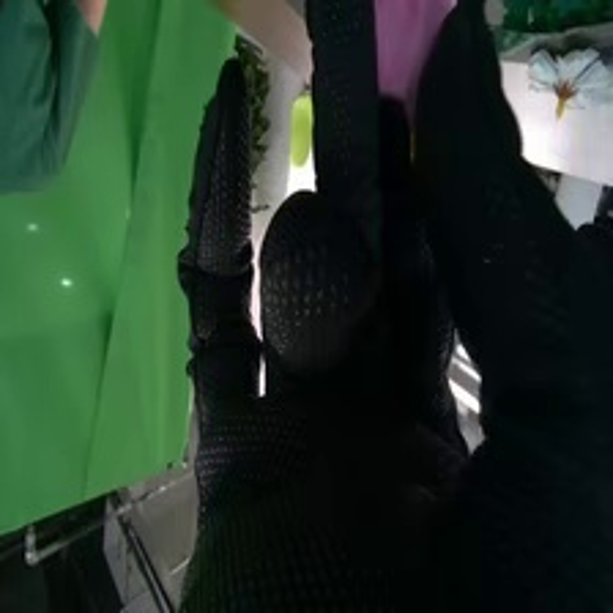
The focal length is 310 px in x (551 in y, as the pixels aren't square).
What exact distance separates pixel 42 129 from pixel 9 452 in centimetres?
80.2

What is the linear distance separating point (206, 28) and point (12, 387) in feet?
3.310

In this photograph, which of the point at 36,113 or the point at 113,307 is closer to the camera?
the point at 36,113

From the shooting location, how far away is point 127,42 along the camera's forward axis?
1.069 metres

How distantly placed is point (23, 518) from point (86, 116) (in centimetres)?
85.1

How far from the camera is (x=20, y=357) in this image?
1.035m

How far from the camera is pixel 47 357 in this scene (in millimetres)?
1096

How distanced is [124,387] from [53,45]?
891mm

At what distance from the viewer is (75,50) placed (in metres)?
0.658

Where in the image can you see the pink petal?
(409, 45)

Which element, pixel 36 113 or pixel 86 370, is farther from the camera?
pixel 86 370

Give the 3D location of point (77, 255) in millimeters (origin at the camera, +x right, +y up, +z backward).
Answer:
(-831, 97, -1097)

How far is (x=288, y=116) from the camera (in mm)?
3073

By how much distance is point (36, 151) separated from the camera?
64.7 cm

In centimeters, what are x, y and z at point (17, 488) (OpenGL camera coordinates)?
(-103.9, -36.9, -109.2)

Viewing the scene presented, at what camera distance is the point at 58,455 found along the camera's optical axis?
46.42 inches

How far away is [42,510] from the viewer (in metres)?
1.163
